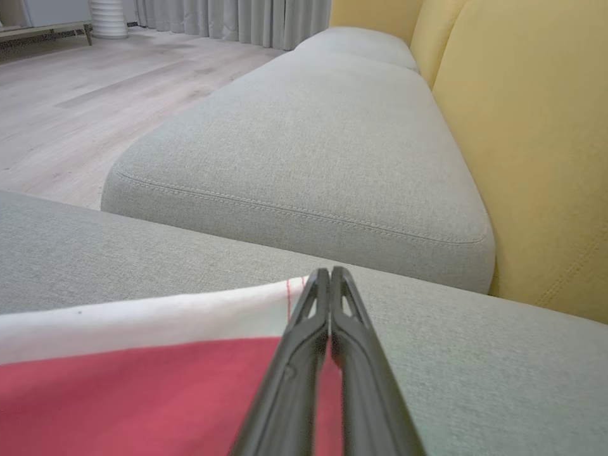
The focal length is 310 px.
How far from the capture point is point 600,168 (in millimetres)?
298

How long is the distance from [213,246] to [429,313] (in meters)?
0.187

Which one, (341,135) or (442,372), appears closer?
(442,372)

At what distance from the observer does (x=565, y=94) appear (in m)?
0.378

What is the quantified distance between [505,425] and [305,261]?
0.182 meters

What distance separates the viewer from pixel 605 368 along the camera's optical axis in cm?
20.3

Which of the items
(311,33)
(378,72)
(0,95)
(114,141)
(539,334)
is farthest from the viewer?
(311,33)

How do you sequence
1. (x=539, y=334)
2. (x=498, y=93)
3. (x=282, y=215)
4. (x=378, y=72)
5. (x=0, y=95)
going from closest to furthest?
(x=539, y=334) → (x=282, y=215) → (x=498, y=93) → (x=378, y=72) → (x=0, y=95)

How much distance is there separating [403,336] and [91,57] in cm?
283.3

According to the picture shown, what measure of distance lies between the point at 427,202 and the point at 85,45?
10.397ft

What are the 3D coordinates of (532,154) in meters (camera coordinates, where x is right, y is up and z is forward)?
(0.316, 0.103, 0.414)

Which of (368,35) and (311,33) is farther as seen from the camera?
(311,33)

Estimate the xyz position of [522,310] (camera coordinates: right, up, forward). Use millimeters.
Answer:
(195, -73, 259)

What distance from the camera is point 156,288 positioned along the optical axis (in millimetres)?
215

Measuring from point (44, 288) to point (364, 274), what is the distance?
9.09 inches

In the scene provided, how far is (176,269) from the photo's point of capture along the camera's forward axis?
0.775 feet

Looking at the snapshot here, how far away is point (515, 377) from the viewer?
0.185 m

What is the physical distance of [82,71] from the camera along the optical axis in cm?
199.3

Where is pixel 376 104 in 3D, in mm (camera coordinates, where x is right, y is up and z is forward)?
(159, 268, 694)

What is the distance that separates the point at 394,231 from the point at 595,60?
0.304 m

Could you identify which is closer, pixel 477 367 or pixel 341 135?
pixel 477 367

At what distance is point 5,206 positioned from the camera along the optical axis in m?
0.286

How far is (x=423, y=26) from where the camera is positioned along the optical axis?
1.747 m
